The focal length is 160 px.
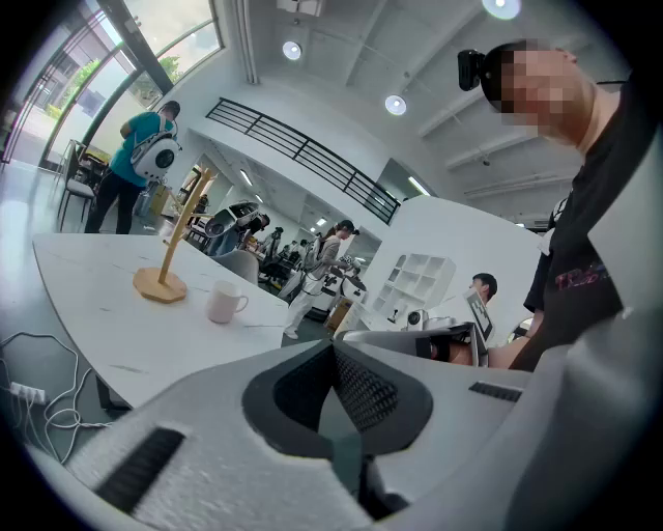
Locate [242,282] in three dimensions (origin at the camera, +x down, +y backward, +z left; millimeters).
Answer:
(97, -691, 427)

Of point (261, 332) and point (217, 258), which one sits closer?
point (261, 332)

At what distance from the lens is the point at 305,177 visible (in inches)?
137.42

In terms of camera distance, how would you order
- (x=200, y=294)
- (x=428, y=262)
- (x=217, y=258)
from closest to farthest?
(x=200, y=294), (x=217, y=258), (x=428, y=262)

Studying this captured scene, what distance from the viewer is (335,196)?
12.074ft

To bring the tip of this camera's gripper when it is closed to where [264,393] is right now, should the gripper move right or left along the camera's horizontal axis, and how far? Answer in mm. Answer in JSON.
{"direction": "left", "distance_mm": 34}

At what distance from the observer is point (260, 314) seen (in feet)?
1.737

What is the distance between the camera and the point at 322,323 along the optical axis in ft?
9.795

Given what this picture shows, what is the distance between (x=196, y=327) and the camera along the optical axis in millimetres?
286

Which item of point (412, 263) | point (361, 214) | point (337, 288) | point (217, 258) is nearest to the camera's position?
point (217, 258)

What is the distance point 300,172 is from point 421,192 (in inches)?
143.75

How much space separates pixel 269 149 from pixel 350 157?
2.053 metres

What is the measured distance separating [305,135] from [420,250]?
3.812 metres

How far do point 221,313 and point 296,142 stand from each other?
14.439 feet

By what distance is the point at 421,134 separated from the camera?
11.472 feet

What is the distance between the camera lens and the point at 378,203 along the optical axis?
3890mm

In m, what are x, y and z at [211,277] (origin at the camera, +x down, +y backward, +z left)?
(0.060, -0.539, 0.482)

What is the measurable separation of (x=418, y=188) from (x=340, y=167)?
255.7 cm

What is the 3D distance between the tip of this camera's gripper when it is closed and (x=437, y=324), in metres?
0.103

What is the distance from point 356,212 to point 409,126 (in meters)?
3.248

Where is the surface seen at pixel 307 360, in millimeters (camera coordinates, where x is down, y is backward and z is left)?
(54, -78, 14)

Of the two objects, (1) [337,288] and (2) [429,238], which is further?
(1) [337,288]

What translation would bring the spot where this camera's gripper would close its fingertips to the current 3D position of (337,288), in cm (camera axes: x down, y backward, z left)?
(47.1, -296.3, -10.0)

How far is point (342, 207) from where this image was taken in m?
3.736

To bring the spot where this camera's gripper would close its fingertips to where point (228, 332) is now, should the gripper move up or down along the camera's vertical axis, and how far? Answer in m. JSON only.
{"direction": "down", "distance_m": 0.130}

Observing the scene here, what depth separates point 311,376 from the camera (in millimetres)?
79

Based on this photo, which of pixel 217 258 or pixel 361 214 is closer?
pixel 217 258
